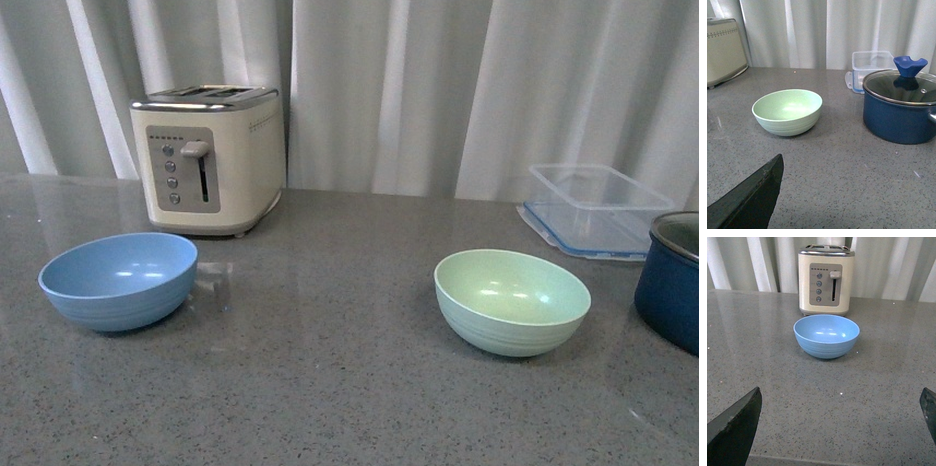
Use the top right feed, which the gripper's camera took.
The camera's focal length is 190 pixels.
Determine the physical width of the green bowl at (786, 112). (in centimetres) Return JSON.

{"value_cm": 12.0}

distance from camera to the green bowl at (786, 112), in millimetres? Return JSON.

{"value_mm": 416}

